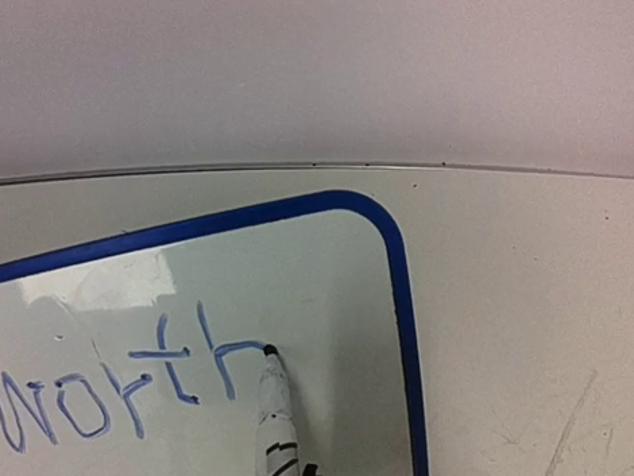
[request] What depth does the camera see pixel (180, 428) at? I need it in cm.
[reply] 13.2 cm
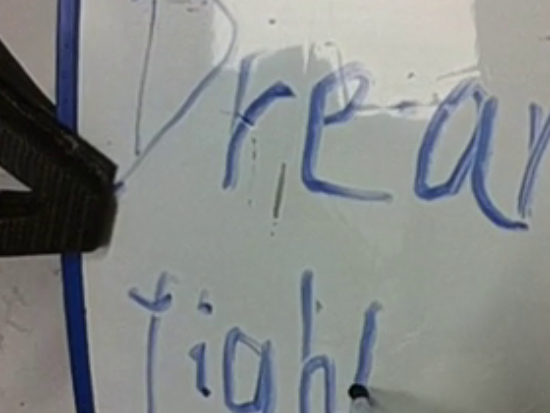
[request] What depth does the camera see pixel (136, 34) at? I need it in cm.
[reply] 13.5 cm
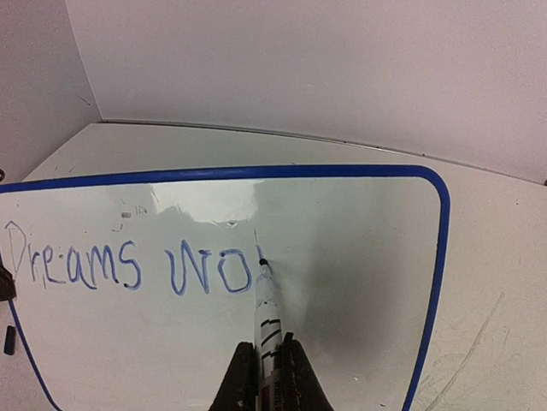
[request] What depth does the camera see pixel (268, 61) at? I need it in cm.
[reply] 49.0 cm
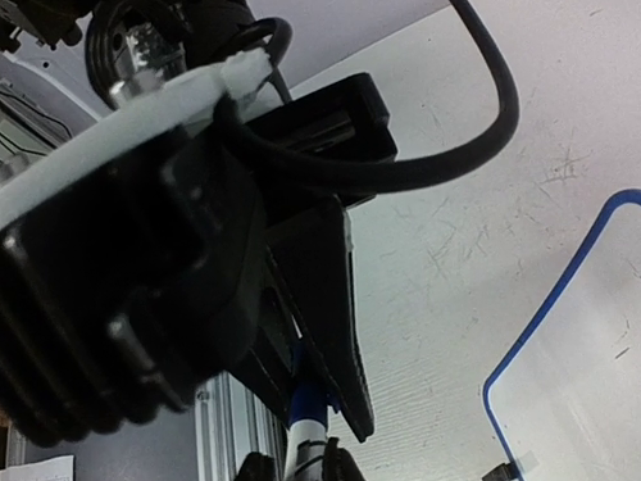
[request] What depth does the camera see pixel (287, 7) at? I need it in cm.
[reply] 57.2 cm
